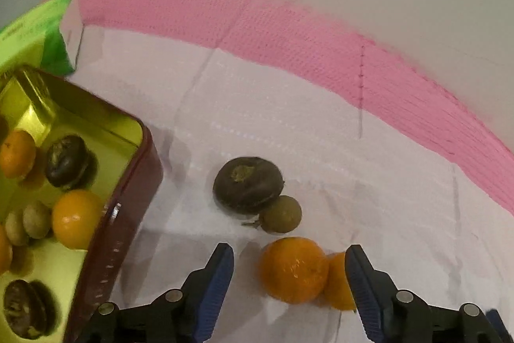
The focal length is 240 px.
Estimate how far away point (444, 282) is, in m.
0.177
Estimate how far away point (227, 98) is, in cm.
17.5
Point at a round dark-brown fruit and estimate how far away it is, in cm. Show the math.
Position in the image: (246, 184)
Edges: (219, 171), (277, 198)
Size in pixels = √((277 − 219)² + (198 − 171)²) = 64 px
Real size ≈ 3.6 cm
Depth = focal length × real size ÷ size in pixels = 240 × 3.6 ÷ 64 = 13.5 cm
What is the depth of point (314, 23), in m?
0.247
